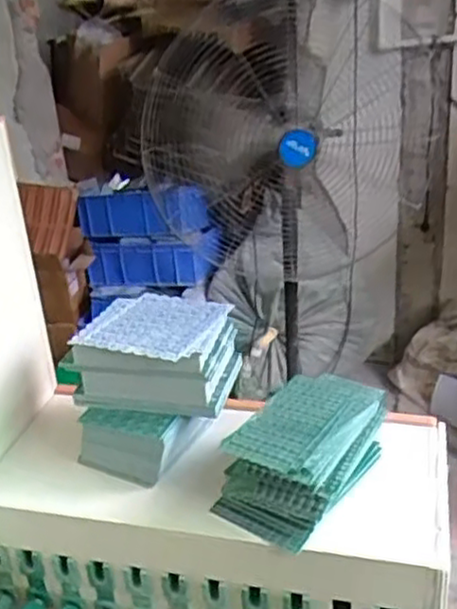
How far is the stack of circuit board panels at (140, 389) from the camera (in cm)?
69.9
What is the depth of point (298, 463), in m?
0.60
